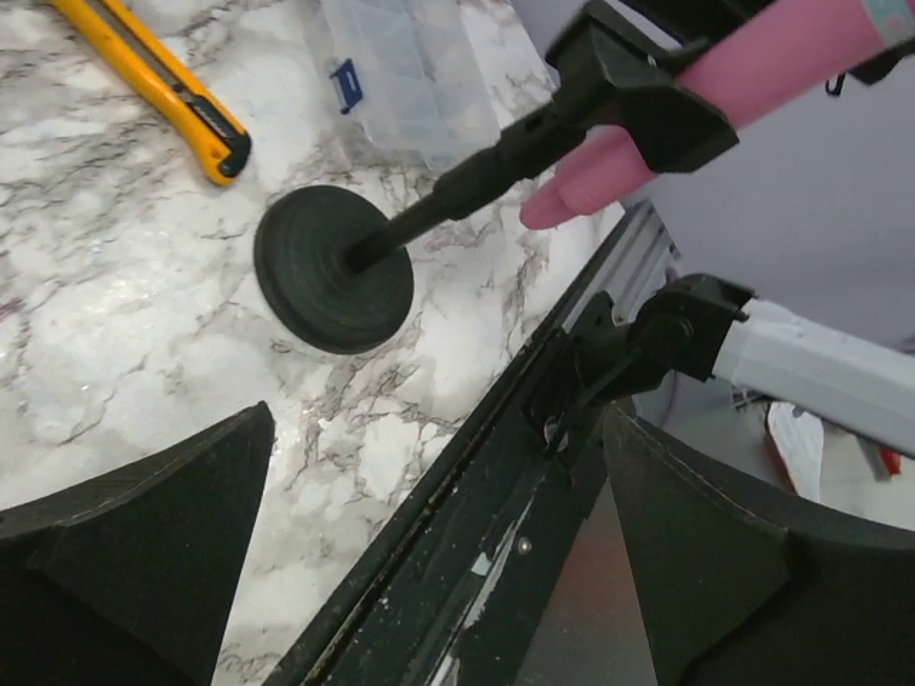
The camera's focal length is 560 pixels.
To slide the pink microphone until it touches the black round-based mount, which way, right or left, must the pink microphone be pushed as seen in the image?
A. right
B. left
B
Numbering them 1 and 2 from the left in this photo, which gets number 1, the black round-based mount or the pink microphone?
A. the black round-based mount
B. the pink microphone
A
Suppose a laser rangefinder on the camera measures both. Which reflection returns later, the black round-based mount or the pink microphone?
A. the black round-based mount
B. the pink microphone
A
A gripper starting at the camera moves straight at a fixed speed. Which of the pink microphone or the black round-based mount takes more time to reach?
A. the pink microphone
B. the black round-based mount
B
